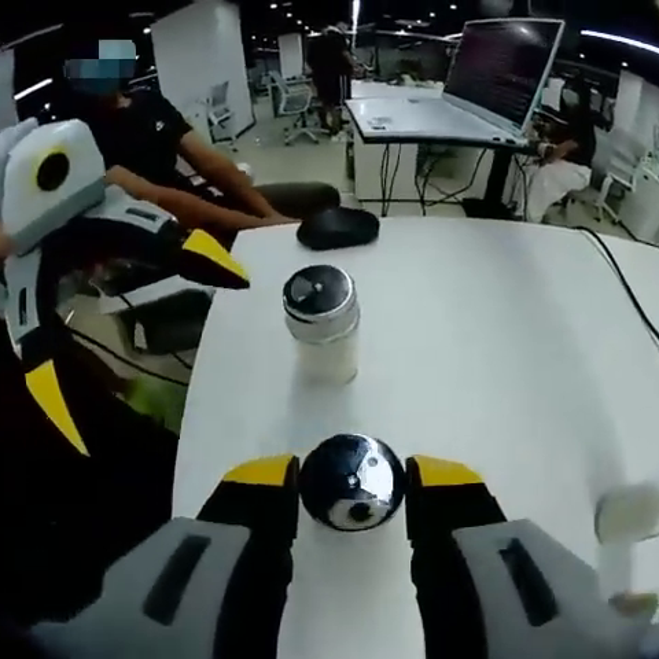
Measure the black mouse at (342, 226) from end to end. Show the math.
Real size ≈ 10.2 cm
Edge pixels: (296, 233), (378, 222)
Apparent size = √((378 - 296)² + (233 - 222)²) = 83 px
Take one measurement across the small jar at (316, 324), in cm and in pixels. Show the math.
Real size ≈ 4.3 cm
Edge pixels: (287, 324), (357, 324)
Apparent size = 357 - 287 = 70 px
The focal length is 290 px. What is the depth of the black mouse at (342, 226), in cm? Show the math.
Depth = focal length × real size / apparent size = 290 × 10.2 / 83 = 35.6 cm
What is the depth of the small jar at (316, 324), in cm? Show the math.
Depth = focal length × real size / apparent size = 290 × 4.3 / 70 = 17.8 cm
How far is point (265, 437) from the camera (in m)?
0.201
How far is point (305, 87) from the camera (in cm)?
253.2
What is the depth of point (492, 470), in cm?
17.8
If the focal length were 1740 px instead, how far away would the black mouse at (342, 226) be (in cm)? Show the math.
Depth = focal length × real size / apparent size = 1740 × 10.2 / 83 = 213.8 cm
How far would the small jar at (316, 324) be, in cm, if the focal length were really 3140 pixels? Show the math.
Depth = focal length × real size / apparent size = 3140 × 4.3 / 70 = 192.9 cm
